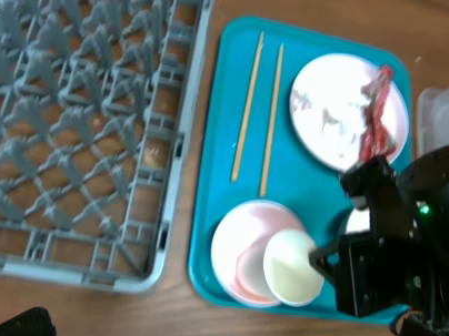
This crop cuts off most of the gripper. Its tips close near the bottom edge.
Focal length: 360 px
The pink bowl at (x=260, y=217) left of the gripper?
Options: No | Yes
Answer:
No
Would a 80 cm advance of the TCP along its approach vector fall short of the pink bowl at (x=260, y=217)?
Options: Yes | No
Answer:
No
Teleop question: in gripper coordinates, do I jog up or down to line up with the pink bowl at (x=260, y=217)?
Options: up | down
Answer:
down
